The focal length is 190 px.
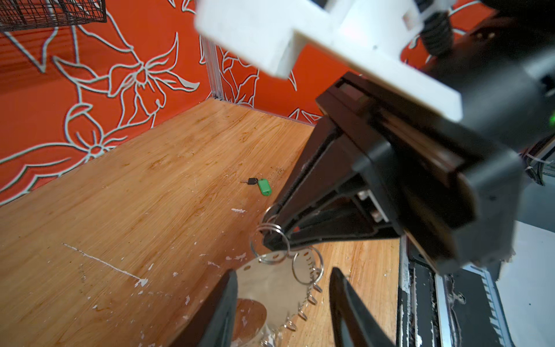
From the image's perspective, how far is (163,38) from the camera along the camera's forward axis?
0.605 metres

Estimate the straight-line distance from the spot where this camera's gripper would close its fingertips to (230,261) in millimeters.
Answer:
255

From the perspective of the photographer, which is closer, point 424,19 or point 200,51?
point 424,19

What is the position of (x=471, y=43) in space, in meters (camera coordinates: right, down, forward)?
(0.080, -0.049, 0.082)

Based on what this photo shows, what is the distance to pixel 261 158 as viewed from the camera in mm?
517

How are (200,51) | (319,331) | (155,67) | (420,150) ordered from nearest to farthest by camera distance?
1. (420,150)
2. (319,331)
3. (155,67)
4. (200,51)

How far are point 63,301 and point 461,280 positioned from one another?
588 millimetres

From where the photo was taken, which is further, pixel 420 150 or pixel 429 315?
pixel 429 315

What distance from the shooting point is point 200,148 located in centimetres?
54.2

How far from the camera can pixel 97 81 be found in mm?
491

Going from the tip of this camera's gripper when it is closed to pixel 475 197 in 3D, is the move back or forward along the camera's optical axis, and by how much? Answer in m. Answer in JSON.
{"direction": "back", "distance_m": 0.040}

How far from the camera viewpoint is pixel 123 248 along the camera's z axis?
0.329 meters

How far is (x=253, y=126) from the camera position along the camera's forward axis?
638 millimetres

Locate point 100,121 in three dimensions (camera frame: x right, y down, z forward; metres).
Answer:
(-0.480, -0.116, 0.516)

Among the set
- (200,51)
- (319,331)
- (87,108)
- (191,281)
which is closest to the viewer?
(319,331)

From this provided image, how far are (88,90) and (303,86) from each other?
60.4 centimetres

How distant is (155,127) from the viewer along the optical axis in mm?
620

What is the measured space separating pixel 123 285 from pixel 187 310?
0.359 ft

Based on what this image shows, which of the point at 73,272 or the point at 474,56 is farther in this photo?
the point at 73,272

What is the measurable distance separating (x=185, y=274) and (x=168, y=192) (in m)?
0.186

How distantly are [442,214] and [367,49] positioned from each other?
58 mm

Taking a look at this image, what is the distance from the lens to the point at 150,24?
56.1cm

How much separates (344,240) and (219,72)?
0.858m

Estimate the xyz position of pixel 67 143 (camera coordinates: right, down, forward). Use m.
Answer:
(-0.518, -0.054, 0.470)

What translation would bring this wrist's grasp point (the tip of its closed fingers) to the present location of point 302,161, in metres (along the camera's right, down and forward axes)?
(0.012, -0.054, 0.017)

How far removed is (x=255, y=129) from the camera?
0.626m

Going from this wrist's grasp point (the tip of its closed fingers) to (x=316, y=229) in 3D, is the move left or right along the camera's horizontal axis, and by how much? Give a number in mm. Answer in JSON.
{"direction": "right", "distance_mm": 22}
